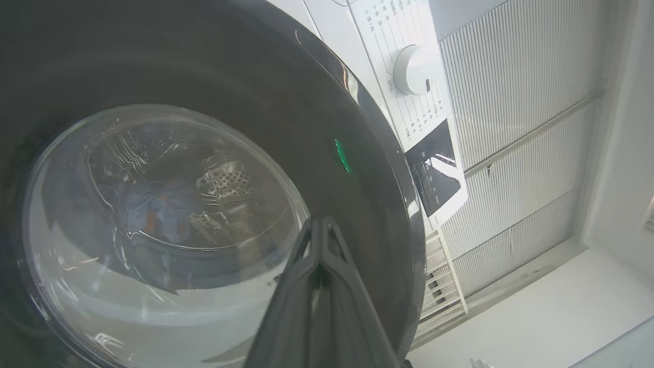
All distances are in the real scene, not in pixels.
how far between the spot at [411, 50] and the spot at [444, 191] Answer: 23.7 cm.
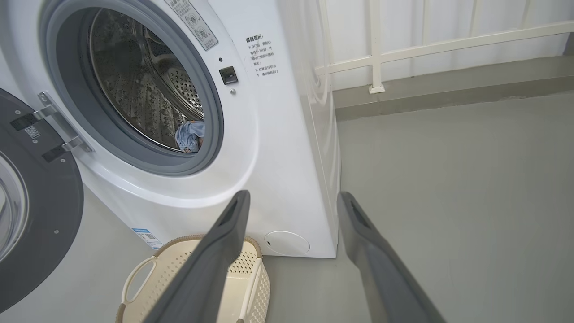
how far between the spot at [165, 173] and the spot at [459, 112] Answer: 104.9 cm.
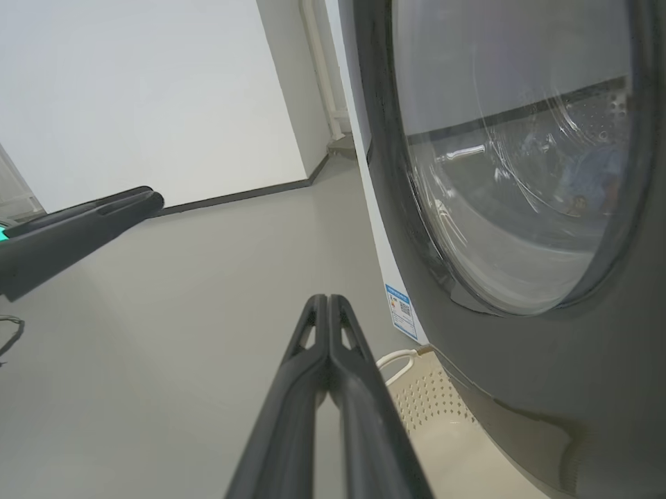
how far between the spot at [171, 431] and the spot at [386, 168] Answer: 55.5 cm.
